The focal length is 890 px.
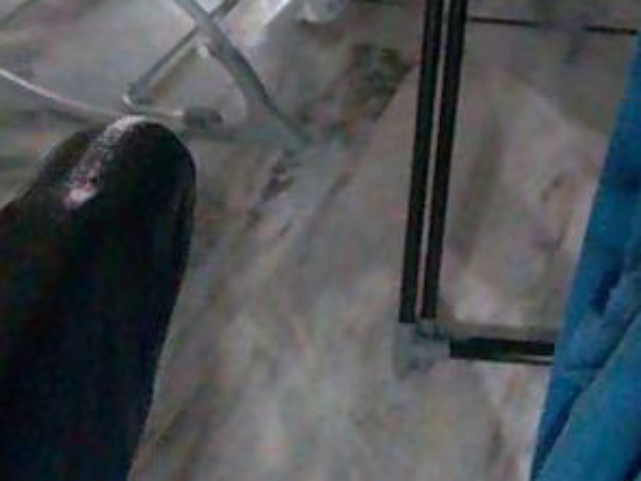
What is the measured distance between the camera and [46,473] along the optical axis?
0.070 meters

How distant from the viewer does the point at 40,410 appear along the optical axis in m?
0.068

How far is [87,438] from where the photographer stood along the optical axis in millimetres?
76

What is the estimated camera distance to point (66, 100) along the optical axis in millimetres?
1170

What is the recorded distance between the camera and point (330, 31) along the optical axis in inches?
50.69

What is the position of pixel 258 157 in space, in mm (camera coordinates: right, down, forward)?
(-76, -106, 1115)

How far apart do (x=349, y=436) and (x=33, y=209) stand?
2.688ft

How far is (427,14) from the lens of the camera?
748 millimetres

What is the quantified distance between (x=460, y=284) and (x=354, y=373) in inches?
6.35

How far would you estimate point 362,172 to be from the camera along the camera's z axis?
109.8cm

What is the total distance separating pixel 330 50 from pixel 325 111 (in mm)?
131

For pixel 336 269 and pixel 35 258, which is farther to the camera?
pixel 336 269

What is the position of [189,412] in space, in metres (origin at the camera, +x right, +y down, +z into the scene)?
(-0.124, 0.163, 0.895)

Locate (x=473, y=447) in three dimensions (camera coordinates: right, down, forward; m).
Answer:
(0.148, 0.197, 0.864)

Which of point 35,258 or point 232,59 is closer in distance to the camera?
point 35,258

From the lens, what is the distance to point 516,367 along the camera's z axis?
91.7 centimetres

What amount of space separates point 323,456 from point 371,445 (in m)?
0.046

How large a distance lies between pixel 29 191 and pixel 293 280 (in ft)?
2.992

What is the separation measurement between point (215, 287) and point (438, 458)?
0.994 ft

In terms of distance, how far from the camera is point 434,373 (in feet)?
3.005
